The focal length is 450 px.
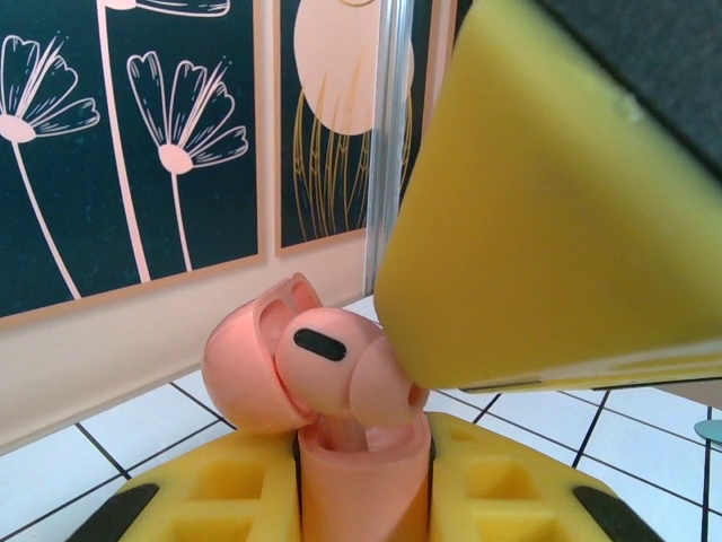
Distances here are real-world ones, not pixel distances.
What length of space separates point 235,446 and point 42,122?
444 mm

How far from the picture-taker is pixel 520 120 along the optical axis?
0.118 feet

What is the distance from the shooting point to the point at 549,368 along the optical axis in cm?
4.0

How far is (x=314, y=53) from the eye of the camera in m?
0.622

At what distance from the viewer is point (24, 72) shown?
0.375 metres

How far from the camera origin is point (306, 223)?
2.262ft

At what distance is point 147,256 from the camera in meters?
0.500

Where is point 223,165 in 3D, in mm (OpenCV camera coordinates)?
(-167, -134, 551)

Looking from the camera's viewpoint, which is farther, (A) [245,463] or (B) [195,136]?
(B) [195,136]

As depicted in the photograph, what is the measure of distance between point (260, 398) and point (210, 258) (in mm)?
534

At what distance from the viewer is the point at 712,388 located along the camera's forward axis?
1.849ft

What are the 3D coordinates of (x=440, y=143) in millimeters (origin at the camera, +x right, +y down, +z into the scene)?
(8, -13, 44)

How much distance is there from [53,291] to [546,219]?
0.506 m

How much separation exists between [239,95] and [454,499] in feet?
1.859

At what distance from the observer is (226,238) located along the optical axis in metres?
0.579

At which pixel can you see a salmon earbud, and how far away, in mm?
[339, 361], 59 mm

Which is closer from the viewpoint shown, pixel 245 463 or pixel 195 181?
pixel 245 463

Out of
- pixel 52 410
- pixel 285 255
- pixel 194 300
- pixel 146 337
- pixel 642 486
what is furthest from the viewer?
pixel 285 255
